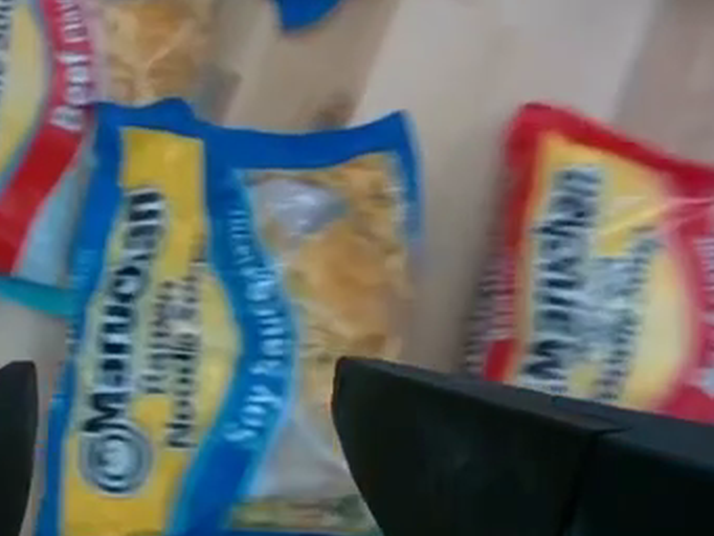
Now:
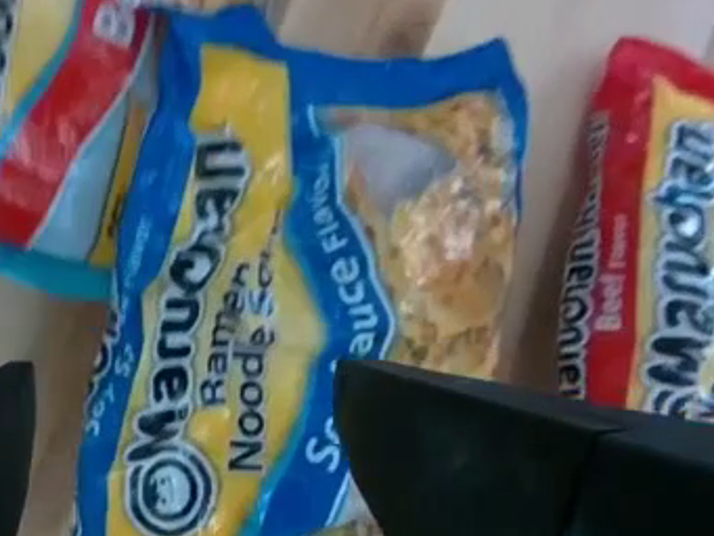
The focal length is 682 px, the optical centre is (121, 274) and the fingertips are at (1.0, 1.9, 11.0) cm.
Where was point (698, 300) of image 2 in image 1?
[572, 310]
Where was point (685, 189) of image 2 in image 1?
[567, 221]
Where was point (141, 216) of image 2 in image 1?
[87, 248]
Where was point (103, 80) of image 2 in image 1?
[59, 155]
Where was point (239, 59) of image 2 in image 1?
[158, 137]
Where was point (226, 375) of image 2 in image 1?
[162, 370]
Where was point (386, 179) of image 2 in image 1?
[291, 220]
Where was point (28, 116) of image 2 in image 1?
[6, 182]
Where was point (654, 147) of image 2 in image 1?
[539, 188]
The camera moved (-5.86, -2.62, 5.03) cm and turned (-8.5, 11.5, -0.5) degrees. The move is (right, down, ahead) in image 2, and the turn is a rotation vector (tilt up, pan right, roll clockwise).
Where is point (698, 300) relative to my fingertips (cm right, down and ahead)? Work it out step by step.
Match in image 1: (572, 310)
Lens distortion: small
Without the rotation = (572, 310) rotated by (8.5, -11.5, 0.5) degrees = (397, 213)
Parallax in x = 397 − 698 = -301 px
Pixels from centre = 397 − 121 = 276 px
Depth = (focal length × move right − pixels from centre × move ahead) ÷ parallax = (682 × (-5.86) − 276 × 5.03) ÷ (-301) = (-3996.52 − 1388.28) ÷ (-301) = -5384.8 ÷ (-301) = 17.9 cm
Right of the camera ≈ 15.4 cm
Down from the camera ≈ 0.7 cm
From the fingertips = (right, down, depth) − fingertips = (15.4, 0.7, 17.9) − (1.0, 1.9, 11.0) = (14.4, -1.2, 6.9) cm
Between the fingers? no
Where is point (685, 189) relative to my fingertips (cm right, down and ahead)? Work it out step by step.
Match in image 1: (567, 221)
Lens distortion: small
Without the rotation = (567, 221) rotated by (8.5, -11.5, 0.5) degrees = (400, 131)
Parallax in x = 400 − 685 = -285 px
Pixels from centre = 400 − 121 = 279 px
Depth = (focal length × move right − pixels from centre × move ahead) ÷ parallax = (682 × (-5.86) − 279 × 5.03) ÷ (-285) = (-3996.52 − 1403.37) ÷ (-285) = -5399.89 ÷ (-285) = 18.9 cm
Right of the camera ≈ 15.9 cm
Down from the camera ≈ -2.4 cm
From the fingertips = (right, down, depth) − fingertips = (15.9, -2.4, 18.9) − (1.0, 1.9, 11.0) = (14.9, -4.3, 7.9) cm
Between the fingers? no
